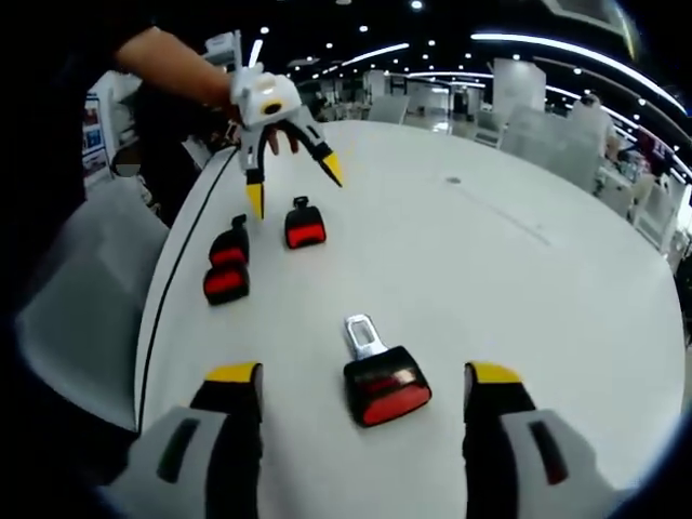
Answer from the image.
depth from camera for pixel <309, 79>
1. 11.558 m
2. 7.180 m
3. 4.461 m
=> 3
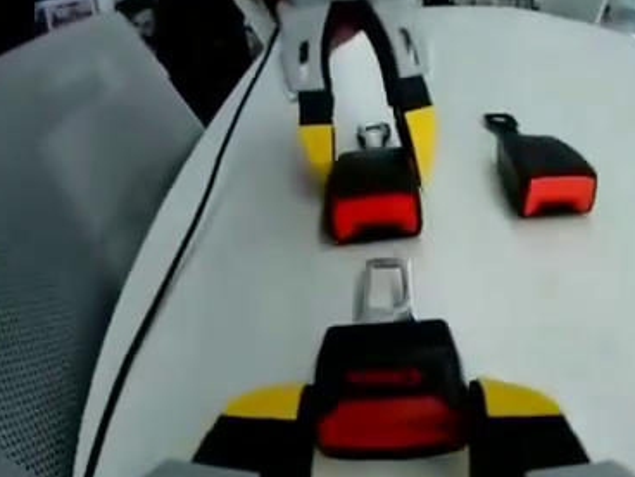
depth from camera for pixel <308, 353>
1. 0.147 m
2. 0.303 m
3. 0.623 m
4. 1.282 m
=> 1
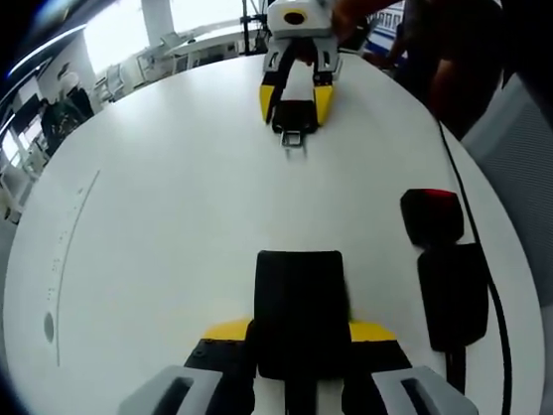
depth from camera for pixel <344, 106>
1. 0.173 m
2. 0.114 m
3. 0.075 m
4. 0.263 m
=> 4
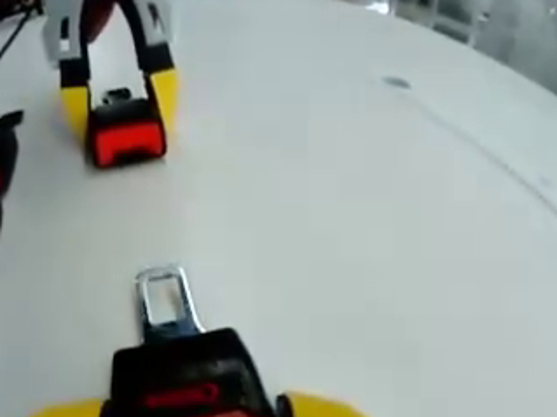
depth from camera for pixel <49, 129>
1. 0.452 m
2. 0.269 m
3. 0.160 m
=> 2
